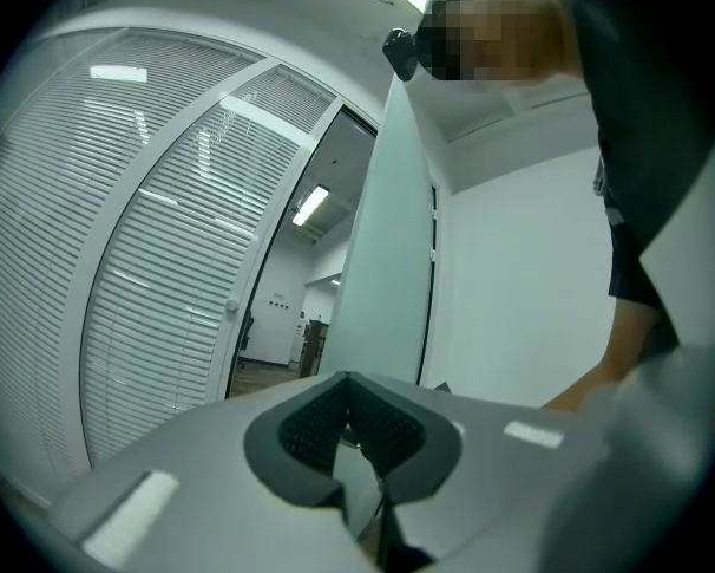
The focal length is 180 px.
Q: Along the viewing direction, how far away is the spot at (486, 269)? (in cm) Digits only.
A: 93.0
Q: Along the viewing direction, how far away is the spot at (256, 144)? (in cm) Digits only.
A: 44.1
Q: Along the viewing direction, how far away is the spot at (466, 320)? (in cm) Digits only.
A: 94.1
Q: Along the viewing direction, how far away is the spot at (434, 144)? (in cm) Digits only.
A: 130.5
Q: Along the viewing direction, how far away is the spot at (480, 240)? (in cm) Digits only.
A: 100.5
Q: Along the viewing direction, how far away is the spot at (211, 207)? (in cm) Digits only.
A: 36.9
